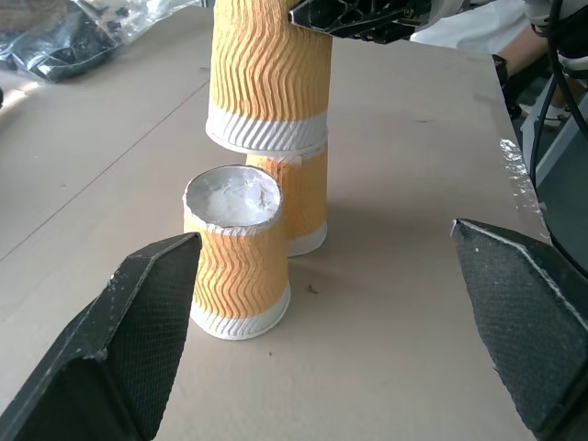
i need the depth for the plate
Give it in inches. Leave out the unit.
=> No plate in this image.
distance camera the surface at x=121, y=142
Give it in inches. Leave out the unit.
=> 14.2
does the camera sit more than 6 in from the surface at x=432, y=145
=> Yes.
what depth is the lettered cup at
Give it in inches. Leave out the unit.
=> Not in view.
